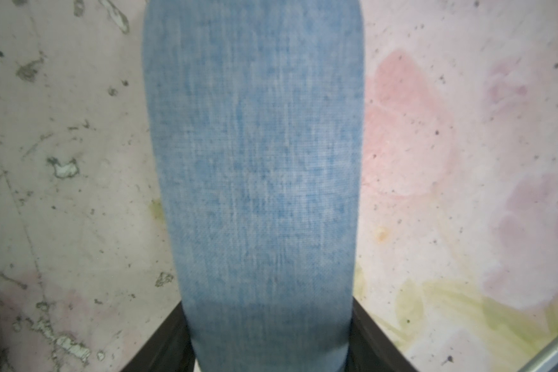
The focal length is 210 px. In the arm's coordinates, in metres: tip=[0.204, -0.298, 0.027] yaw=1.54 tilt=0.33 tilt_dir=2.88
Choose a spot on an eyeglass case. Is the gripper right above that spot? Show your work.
Eyeglass case: at (257, 165)
Spot straight below the gripper: (265, 285)
Error right in the image ≈ -0.005 m
Error up in the image ≈ 0.061 m
Image right, in the arm's axes = (cos(yaw), sin(yaw)) = (cos(1.54), sin(1.54)) = (0.031, 1.000)
Image up, in the arm's axes = (-sin(yaw), cos(yaw)) = (-1.000, 0.031)
Move = error right × image right + error up × image up = -0.005 × (0.031, 1.000) + 0.061 × (-1.000, 0.031) = (-0.061, -0.003) m
New position = tip + move = (0.204, -0.298) + (-0.061, -0.003) = (0.143, -0.301) m
Distance to move = √((-0.061)² + (-0.003)²) = 0.061 m
Lined up (within 0.02 m)? 0.061 ≥ 0.02, so no
